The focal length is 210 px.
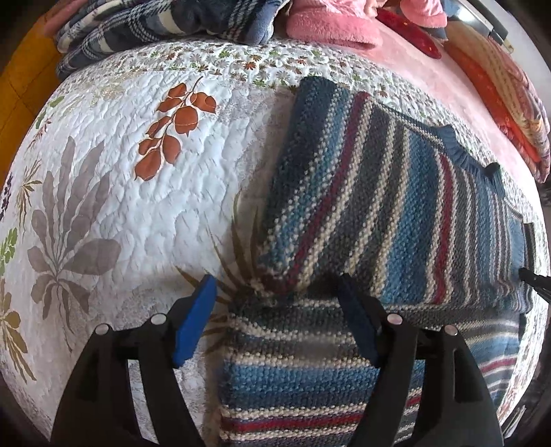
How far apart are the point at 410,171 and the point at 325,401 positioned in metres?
0.18

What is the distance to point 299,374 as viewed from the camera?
4.07 inches

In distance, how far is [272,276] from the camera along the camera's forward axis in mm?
108

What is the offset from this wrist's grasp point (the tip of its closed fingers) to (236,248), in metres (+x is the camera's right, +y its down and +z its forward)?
(-0.025, -0.021, 0.000)

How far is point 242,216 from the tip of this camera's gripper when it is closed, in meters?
0.05

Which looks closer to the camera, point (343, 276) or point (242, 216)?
point (343, 276)

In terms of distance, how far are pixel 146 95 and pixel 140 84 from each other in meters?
0.03

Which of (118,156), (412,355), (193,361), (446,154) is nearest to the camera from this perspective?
(412,355)

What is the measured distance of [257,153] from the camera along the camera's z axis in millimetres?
147

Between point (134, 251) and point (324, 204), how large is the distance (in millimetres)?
126

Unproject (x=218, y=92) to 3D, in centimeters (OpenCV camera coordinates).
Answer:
(-5.1, -11.8, 15.4)

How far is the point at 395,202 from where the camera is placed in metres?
0.13

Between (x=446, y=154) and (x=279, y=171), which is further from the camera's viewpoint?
(x=446, y=154)

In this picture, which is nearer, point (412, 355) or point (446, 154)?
point (412, 355)

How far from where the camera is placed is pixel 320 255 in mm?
114

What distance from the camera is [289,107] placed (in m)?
0.16

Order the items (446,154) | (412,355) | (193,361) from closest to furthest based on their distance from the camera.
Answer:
(412,355) < (193,361) < (446,154)

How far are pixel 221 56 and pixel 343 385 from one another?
309mm

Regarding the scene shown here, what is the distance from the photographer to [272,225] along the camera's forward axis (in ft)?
0.38

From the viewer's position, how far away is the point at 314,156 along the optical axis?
12.9cm

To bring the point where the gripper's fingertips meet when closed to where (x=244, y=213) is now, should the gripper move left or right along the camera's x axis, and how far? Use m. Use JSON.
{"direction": "left", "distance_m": 0.020}

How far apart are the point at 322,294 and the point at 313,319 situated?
0.053 ft

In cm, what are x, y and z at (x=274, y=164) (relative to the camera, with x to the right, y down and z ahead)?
(-0.1, -4.4, 14.7)

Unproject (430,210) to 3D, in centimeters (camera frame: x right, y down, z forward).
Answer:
(12.0, -1.2, 13.4)

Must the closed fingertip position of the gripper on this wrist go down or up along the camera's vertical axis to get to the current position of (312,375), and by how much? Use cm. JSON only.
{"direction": "down", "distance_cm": 5.6}

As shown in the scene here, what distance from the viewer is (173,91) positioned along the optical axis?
14.7cm

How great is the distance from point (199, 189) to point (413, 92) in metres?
0.31
